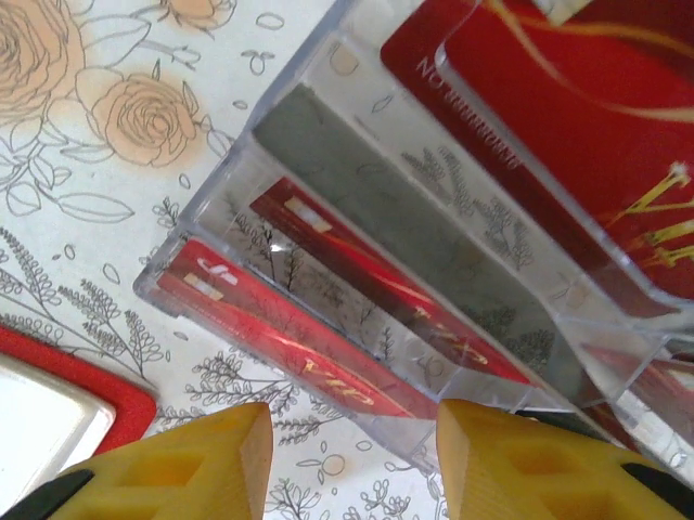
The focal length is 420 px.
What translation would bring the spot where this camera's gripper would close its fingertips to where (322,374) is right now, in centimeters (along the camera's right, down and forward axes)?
(-1.0, 0.1, 4.2)

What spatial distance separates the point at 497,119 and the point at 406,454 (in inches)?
5.55

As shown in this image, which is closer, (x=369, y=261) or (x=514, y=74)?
(x=514, y=74)

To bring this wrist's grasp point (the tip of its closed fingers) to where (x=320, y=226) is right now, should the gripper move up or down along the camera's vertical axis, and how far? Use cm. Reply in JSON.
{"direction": "up", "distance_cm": 4.3}

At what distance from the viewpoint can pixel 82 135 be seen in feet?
0.406

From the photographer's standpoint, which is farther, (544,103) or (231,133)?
(231,133)

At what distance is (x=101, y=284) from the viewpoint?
0.132 metres

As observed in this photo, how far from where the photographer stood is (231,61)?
13.1 centimetres

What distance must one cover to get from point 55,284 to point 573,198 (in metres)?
0.143

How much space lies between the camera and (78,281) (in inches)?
5.12

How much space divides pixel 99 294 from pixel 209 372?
4.4 cm

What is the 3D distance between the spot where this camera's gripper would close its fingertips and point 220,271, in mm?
46

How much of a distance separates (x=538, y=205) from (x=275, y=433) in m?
0.122

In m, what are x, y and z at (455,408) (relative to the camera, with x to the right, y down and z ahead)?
(0.021, 0.029, 0.083)

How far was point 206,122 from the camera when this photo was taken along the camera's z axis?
13.2 centimetres

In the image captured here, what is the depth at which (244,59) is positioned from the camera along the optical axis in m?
0.132

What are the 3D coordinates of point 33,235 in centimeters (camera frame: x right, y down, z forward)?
(-9.4, -0.7, 12.5)

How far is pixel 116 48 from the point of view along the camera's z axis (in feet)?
0.401

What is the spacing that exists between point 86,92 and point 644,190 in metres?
0.143

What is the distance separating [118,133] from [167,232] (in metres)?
0.032

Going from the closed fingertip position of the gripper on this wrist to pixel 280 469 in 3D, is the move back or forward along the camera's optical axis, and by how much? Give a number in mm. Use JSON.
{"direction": "forward", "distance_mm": 66}

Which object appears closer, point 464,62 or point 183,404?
point 464,62

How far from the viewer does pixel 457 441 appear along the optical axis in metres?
0.079

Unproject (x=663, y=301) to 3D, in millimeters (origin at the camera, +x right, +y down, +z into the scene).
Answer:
(71, 9, 94)

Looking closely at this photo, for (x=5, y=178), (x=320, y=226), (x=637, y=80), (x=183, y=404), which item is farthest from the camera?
(x=183, y=404)

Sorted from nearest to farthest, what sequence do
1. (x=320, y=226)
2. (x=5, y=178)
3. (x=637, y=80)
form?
1. (x=637, y=80)
2. (x=320, y=226)
3. (x=5, y=178)

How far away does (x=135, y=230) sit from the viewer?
0.432ft
